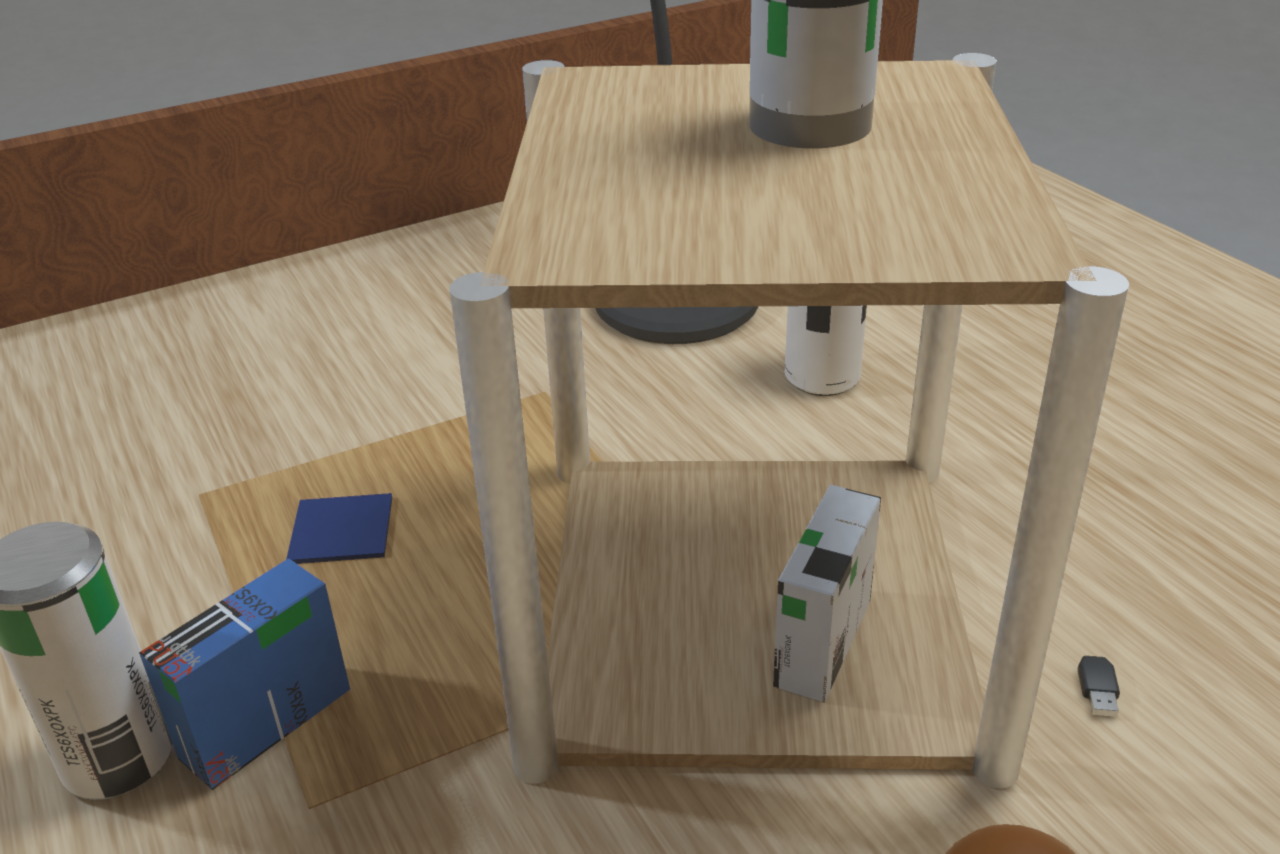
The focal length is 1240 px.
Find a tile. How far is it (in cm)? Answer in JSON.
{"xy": [340, 528], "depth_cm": 74.3}
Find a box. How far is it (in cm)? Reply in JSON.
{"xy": [825, 592], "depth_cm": 57.2}
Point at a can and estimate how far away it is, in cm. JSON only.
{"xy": [78, 661], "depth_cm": 53.8}
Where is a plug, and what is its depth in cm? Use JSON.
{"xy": [1099, 685], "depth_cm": 62.0}
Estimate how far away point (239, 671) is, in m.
0.57
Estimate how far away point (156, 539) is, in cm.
74.8
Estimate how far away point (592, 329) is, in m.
0.94
